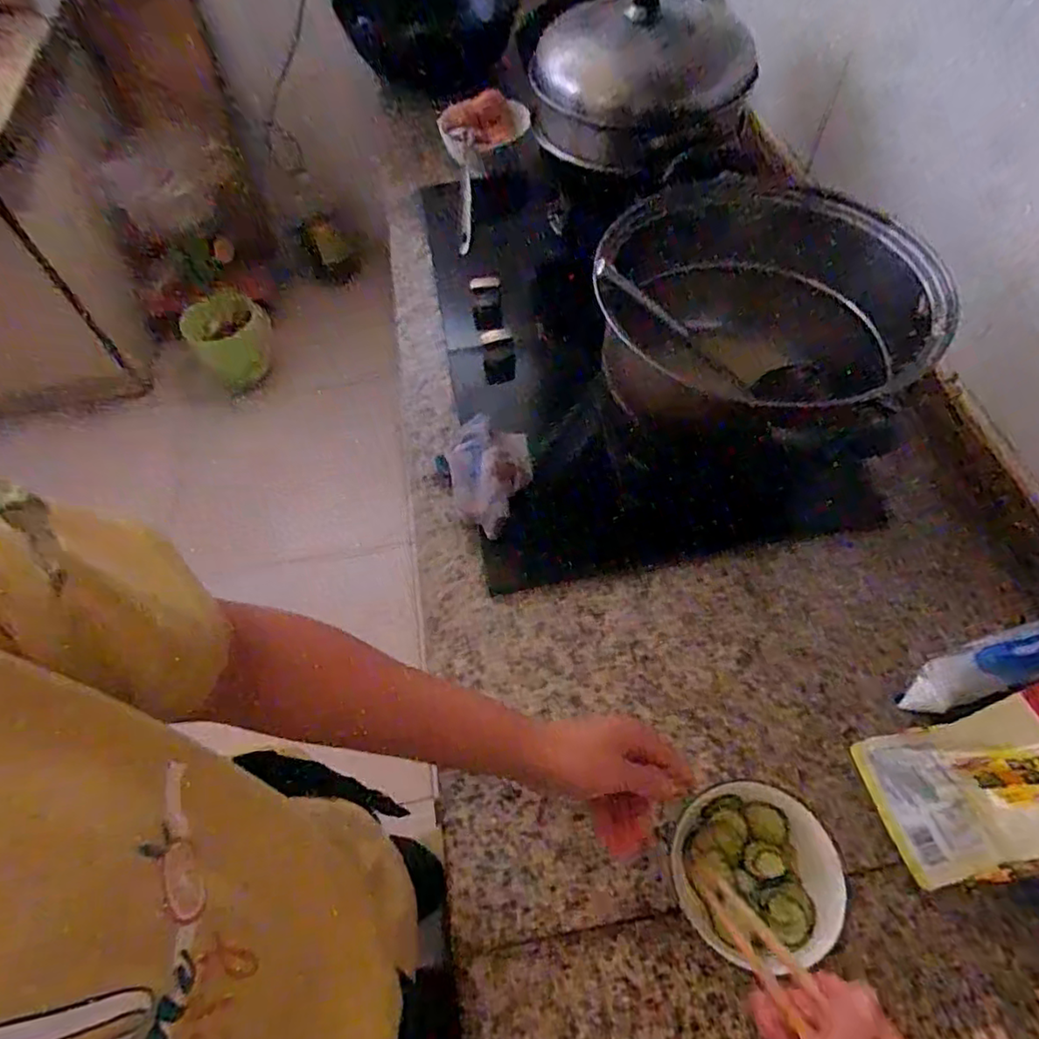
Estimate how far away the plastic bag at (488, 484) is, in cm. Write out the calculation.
Endpoints: (523, 433), (469, 523)
Real size ≈ 11.4 cm
Size in the image = √((523 - 469)² + (523 - 433)²) = 105 px
Focal length ≈ 620 px
Distance from the camera = focal length · real size / size in the image = 620 · 11.4 / 105 = 67.3 cm
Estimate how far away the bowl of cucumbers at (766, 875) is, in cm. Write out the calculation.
Endpoints: (748, 780), (748, 970)
Real size ≈ 14.1 cm
Size in the image = 970 - 780 = 190 px
Distance from the camera = focal length · real size / size in the image = 620 · 14.1 / 190 = 46.0 cm
